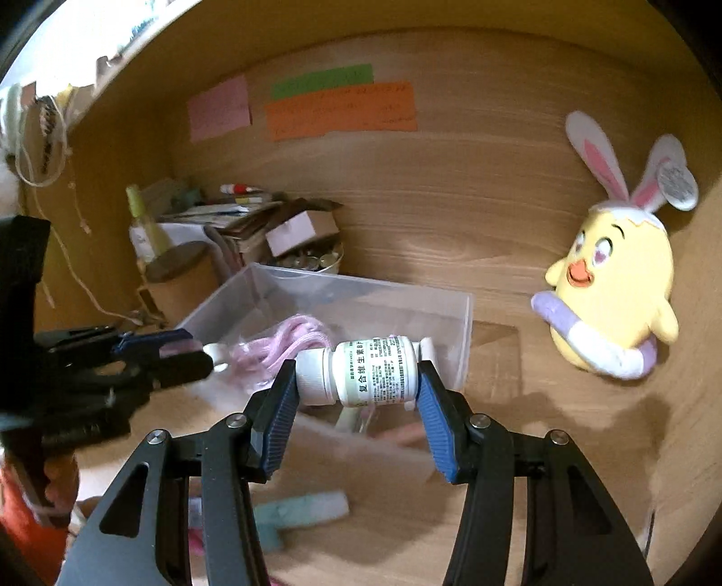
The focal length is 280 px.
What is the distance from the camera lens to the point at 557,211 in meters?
0.268

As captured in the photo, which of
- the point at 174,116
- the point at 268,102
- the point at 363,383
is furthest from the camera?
the point at 174,116

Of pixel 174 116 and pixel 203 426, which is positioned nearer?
pixel 203 426

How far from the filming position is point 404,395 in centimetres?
10.8

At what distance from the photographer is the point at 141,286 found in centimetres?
29.9

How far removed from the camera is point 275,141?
1.143ft

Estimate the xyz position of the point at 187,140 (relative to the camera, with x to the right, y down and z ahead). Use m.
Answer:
(-0.309, -0.295, 0.386)

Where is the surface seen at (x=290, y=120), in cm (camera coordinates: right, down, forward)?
(-8.8, -24.9, 32.2)

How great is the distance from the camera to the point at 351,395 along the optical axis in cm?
10.6

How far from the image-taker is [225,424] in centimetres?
7.4

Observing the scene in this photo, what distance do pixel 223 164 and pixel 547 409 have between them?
560mm

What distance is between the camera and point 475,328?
31.2cm

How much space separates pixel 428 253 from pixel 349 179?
0.148 metres

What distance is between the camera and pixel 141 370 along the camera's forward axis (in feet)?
0.352

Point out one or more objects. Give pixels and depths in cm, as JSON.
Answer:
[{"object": "white pill bottle", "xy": [366, 373], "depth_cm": 10.7}]

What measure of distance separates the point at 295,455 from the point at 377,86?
0.401 meters

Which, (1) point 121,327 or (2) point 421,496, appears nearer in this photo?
(2) point 421,496

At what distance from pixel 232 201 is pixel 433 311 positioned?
1.095 ft
